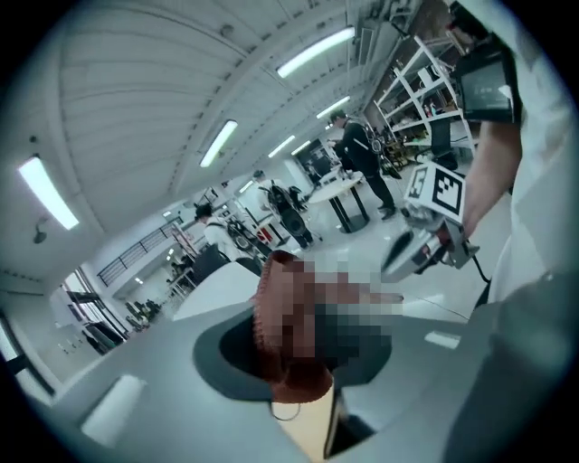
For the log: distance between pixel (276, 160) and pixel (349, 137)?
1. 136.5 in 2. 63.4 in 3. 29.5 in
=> 1
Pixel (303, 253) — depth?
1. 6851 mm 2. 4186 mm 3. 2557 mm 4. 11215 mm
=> 3
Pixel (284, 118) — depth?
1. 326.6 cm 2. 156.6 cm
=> 1
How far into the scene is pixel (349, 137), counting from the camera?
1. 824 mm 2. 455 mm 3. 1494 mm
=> 3
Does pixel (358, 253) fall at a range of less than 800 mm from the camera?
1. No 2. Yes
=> 1
